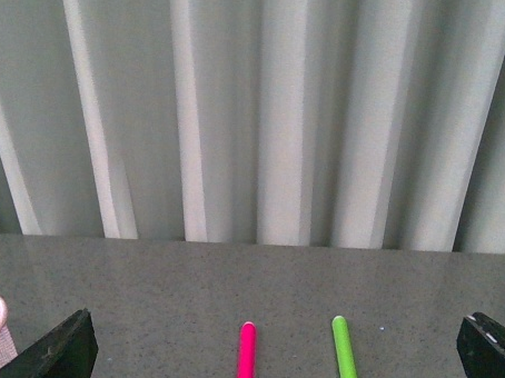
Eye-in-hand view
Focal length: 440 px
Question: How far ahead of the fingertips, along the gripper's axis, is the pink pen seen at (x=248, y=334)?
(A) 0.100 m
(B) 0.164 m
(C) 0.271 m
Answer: (C) 0.271 m

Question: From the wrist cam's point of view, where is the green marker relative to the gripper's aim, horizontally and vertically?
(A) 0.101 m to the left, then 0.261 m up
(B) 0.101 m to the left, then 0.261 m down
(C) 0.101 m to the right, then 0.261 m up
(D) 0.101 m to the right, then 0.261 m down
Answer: (D) 0.101 m to the right, then 0.261 m down

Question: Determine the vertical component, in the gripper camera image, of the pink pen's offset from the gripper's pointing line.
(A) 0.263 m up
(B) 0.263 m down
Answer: (B) 0.263 m down

